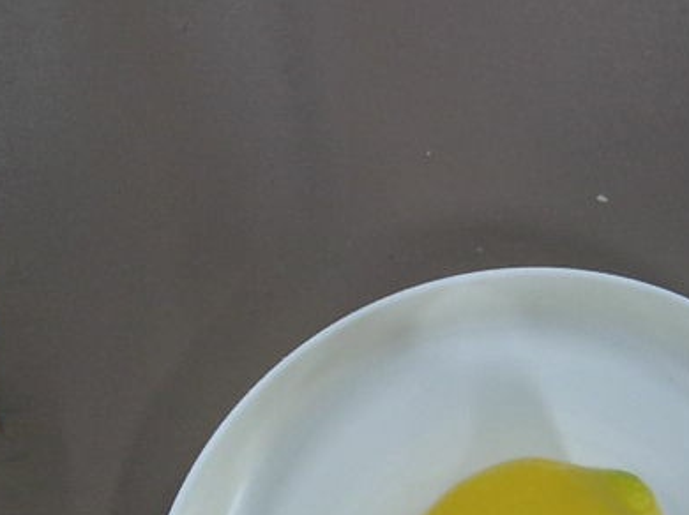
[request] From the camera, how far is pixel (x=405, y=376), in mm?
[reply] Roughly 200 millimetres
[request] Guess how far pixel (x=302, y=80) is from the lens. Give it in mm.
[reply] Roughly 212 millimetres
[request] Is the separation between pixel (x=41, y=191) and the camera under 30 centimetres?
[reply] Yes
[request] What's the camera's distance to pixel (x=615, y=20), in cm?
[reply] Roughly 21.2 centimetres
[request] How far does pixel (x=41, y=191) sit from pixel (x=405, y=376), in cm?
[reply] Roughly 10.1 centimetres
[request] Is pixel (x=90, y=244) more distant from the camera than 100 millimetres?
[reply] Yes
